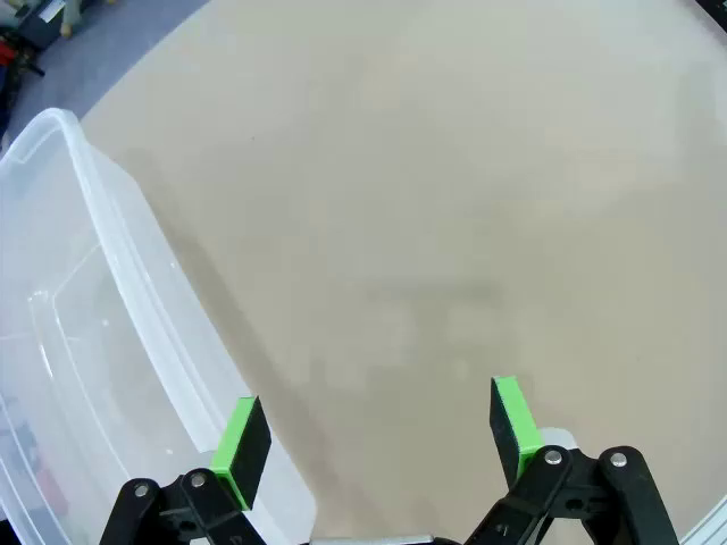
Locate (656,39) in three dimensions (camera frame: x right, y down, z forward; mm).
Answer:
(241, -197, 234)

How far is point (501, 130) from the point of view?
0.816 feet

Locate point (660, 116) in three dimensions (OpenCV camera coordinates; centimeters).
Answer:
(21.9, -11.9, 23.0)

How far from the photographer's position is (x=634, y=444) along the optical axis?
0.694 feet

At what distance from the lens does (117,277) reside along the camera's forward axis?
0.549ft

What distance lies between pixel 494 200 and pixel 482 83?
8.6 cm

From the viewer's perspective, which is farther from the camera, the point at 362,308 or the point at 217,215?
the point at 217,215

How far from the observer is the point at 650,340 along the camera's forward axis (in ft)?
0.714

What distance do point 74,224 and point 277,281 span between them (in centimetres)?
19.4

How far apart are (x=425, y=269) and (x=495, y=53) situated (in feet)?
0.546

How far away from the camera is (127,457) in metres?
0.269

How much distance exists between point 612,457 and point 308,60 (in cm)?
30.3

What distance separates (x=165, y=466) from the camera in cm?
26.3

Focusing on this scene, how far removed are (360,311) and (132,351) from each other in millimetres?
180

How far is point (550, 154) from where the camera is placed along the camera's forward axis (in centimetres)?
24.1

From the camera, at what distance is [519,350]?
0.762ft

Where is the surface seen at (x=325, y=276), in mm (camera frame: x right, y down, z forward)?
(-24, -1, 257)

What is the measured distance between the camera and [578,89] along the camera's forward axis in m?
0.242

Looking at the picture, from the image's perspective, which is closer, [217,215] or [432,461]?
[432,461]

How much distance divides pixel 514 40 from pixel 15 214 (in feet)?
1.286
